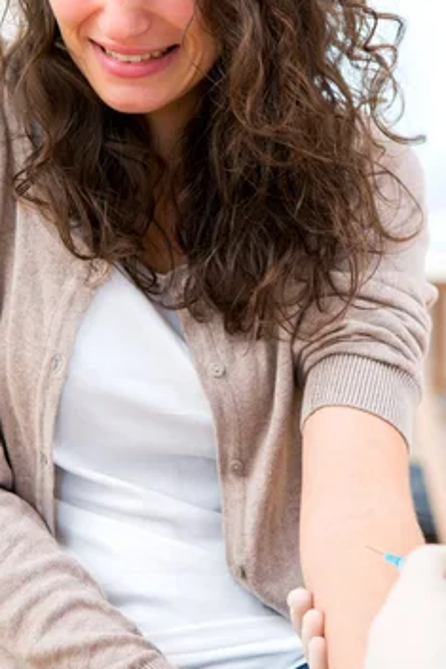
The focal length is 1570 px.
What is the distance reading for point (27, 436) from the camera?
4.34ft

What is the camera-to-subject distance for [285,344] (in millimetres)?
1341

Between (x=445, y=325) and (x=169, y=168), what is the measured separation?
1.68 meters

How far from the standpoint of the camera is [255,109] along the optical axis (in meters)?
1.32

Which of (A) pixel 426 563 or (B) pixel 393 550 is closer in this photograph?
(A) pixel 426 563

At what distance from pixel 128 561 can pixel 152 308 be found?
8.4 inches

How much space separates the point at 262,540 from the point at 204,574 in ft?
0.18

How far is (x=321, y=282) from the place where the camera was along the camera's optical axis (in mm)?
1346

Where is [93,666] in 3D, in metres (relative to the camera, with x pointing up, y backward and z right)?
(-0.25, -1.21, -0.10)

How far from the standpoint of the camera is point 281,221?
1.37 metres

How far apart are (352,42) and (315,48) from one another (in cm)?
5

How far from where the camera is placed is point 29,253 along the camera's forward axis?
1343 mm

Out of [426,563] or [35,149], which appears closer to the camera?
[426,563]

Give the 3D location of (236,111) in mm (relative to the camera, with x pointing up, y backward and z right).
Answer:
(189, -1324, 11)

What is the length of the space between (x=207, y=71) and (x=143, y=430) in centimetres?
31

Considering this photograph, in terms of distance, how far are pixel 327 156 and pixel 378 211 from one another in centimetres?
8

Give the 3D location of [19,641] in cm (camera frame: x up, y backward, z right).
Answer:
(-24, -123, -16)

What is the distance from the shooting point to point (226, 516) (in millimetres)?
1321

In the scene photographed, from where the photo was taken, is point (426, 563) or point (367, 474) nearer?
point (426, 563)

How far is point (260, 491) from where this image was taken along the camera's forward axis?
131cm

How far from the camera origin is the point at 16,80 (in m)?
1.36
